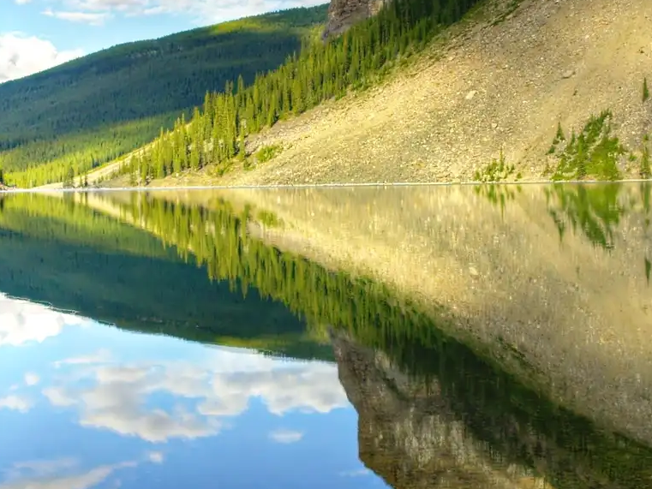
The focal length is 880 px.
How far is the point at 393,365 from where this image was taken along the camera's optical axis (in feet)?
57.4

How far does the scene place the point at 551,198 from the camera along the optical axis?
72.8 meters

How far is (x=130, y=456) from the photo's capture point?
40.7 feet

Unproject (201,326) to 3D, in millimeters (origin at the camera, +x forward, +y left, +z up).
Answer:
(23100, 3273, -2141)

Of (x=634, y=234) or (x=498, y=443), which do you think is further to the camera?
(x=634, y=234)

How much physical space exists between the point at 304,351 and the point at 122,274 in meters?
16.7

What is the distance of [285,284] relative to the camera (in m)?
29.4

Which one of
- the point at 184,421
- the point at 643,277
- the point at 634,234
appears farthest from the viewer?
the point at 634,234

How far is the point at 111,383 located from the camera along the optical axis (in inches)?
669

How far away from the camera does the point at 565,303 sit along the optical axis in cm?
2272

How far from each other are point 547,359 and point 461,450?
5.62m

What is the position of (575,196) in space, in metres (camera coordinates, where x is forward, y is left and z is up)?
(73.26, -20.28, 3.99)

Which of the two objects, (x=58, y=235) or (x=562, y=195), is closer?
(x=58, y=235)

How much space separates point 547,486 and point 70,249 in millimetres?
38712

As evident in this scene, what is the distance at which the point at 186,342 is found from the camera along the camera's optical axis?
69.9ft

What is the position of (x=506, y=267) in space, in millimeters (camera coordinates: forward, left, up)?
(29840, -5985, -745)

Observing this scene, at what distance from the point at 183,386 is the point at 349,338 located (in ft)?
16.5

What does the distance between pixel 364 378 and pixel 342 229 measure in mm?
32282

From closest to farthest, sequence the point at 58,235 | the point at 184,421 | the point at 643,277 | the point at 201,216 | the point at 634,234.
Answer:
the point at 184,421
the point at 643,277
the point at 634,234
the point at 58,235
the point at 201,216

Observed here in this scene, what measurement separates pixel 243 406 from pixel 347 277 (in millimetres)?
15050

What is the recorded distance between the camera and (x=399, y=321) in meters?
21.8

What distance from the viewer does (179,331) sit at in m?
22.6

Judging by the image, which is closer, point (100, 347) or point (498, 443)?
point (498, 443)
